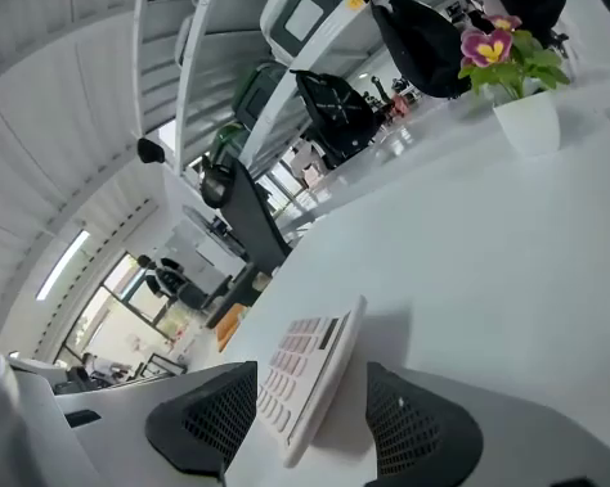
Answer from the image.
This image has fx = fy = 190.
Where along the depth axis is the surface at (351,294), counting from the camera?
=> Looks like 212 millimetres.
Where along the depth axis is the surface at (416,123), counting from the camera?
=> Looks like 741 millimetres.
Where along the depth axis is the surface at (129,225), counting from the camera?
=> Looks like 3350 millimetres.
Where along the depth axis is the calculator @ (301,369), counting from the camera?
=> Looks like 141 millimetres.
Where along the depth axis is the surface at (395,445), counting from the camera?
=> Looks like 51 millimetres.
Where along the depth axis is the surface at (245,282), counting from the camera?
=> Looks like 560 millimetres.
